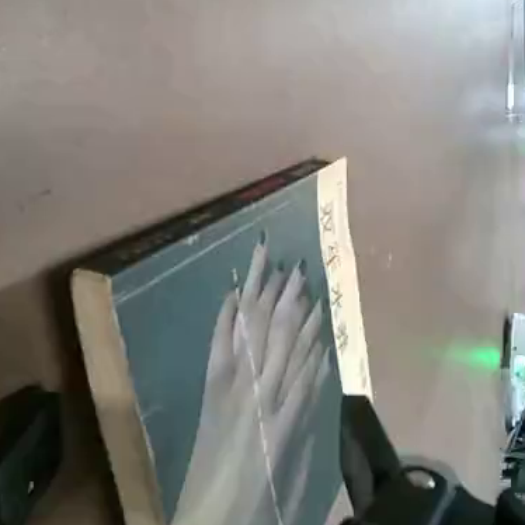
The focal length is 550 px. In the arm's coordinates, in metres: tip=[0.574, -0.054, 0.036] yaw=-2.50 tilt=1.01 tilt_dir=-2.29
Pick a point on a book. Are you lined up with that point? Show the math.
Book: pixel (230, 365)
Where the gripper would land if lowered vertically: (183, 403)
Error right in the image ≈ 0.031 m
Error up in the image ≈ 0.006 m
Image right, in the arm's axes = (cos(yaw), sin(yaw)) = (cos(-2.50), sin(-2.50)) = (-0.801, -0.598)
Image up, in the arm's axes = (-sin(yaw), cos(yaw)) = (0.598, -0.801)
Move = error right × image right + error up × image up = 0.031 × (-0.801, -0.598) + 0.006 × (0.598, -0.801) = (-0.021, -0.023) m
Goal = tip + move = (0.574, -0.054) + (-0.021, -0.023) = (0.553, -0.077) m
Length of the move = √((-0.021)² + (-0.023)²) = 0.031 m
Lined up (within 0.02 m)? 0.031 ≥ 0.02, so no
